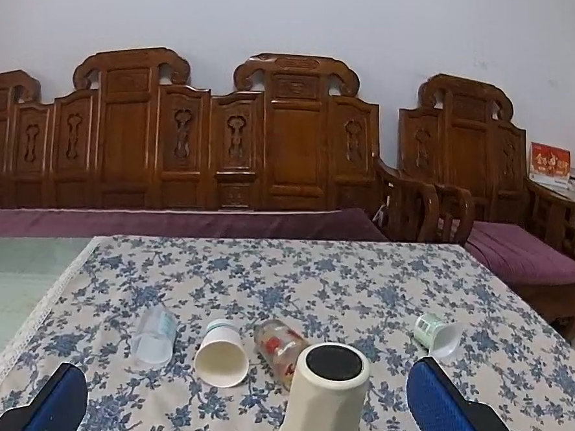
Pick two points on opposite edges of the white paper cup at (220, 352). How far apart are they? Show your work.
True span ≈ 6.7 cm
Opposite edges: (200, 345), (248, 362)
Apparent span = √((248 − 200)² + (362 − 345)²) = 51 px
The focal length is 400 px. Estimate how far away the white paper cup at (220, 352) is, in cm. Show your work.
Distance from the camera = focal length × true span / apparent span = 400 × 6.7 / 51 = 52.5 cm
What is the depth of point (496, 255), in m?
1.165
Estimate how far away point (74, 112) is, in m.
1.551
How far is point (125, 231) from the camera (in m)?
1.355
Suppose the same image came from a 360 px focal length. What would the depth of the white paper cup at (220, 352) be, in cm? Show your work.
Distance from the camera = focal length × true span / apparent span = 360 × 6.7 / 51 = 47.3 cm
